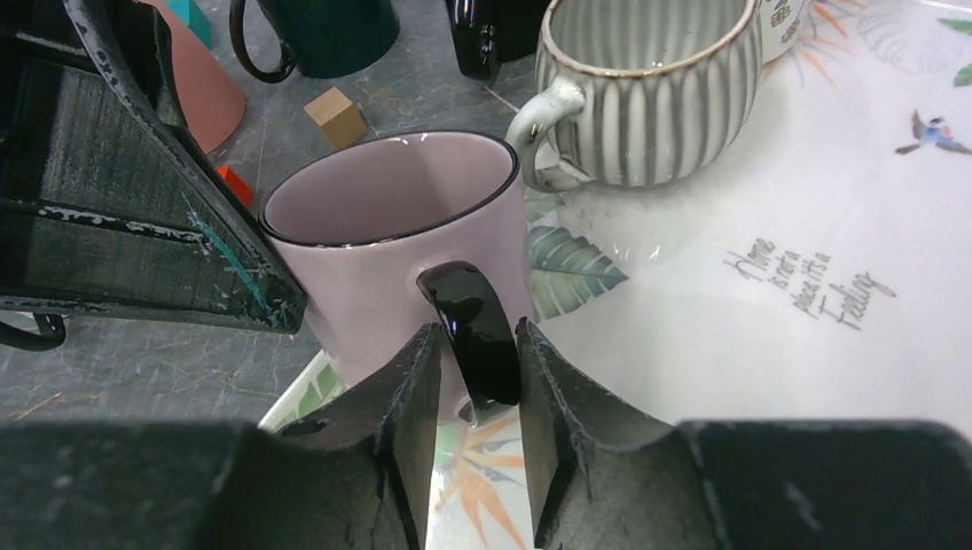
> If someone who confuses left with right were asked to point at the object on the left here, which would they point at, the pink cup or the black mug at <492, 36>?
the black mug
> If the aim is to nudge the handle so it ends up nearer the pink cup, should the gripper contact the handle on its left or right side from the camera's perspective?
right
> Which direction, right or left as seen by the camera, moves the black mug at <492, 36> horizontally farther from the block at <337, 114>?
right
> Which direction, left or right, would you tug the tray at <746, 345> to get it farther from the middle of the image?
right
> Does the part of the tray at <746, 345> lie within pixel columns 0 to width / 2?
no
